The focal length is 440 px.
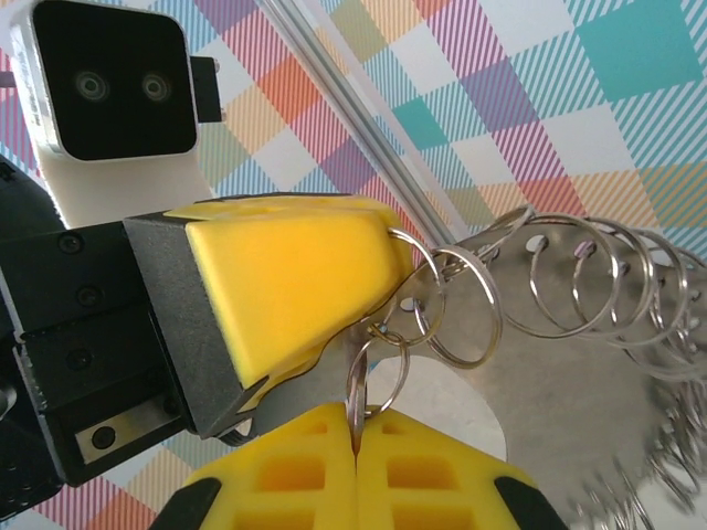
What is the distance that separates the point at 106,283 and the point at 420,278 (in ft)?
0.280

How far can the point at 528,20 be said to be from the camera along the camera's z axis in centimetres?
46.0

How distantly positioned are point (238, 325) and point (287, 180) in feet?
2.342

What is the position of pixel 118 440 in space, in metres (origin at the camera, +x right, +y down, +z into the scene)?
(-0.063, 0.048, 0.119)

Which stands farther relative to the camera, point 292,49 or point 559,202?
point 292,49

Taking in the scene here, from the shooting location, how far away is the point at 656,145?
45.6cm

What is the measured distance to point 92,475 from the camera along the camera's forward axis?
11.4 centimetres

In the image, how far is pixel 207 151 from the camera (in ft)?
2.325

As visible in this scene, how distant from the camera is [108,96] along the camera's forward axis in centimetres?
12.2

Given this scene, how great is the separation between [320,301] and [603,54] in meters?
0.488

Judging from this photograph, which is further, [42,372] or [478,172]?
[478,172]

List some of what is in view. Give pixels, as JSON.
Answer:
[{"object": "keyring", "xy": [611, 332]}]

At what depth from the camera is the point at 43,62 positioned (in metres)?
0.110

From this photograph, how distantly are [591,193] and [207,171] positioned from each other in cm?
57.2

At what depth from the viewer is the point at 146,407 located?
12.4 cm

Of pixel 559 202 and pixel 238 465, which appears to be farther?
pixel 559 202

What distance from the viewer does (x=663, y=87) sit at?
1.353ft

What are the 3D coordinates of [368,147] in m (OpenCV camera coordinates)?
(0.038, -0.226, 0.825)
